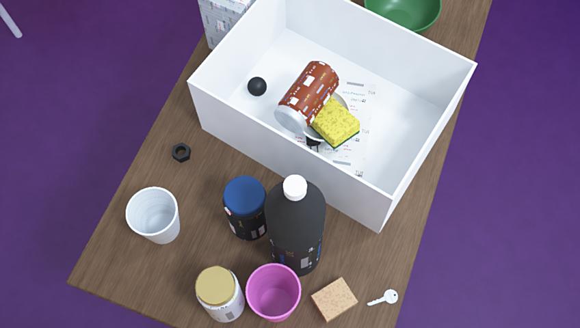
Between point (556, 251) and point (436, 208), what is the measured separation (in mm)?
425

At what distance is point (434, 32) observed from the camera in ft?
3.959

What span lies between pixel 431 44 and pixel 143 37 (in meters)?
1.625

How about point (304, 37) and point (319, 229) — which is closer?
point (319, 229)

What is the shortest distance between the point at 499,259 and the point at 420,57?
113.0cm

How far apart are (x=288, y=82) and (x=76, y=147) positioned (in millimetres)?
1260

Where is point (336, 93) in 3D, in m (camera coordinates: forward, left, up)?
(1.060, -0.088, 0.133)

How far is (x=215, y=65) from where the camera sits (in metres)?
1.012

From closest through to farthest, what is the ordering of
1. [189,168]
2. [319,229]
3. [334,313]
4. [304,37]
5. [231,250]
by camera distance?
[319,229] < [334,313] < [231,250] < [189,168] < [304,37]

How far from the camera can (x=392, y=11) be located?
1227 millimetres

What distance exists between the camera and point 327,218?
1031 millimetres

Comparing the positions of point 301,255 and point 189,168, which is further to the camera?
point 189,168

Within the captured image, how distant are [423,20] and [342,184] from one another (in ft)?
1.572

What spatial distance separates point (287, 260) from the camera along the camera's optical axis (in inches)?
35.21

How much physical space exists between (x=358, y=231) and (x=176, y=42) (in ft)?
5.114

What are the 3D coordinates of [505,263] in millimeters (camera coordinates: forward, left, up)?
(1912, -732, -339)

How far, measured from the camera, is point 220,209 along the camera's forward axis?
41.00 inches

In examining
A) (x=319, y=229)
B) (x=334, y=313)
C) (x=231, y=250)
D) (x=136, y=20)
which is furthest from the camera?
(x=136, y=20)

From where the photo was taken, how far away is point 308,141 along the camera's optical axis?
106.6 centimetres

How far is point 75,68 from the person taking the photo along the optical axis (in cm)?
227.1

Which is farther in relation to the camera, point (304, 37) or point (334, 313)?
point (304, 37)

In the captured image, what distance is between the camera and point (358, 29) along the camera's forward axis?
1.075 meters

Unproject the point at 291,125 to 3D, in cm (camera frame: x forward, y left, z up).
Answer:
(98.7, -0.2, 6.8)
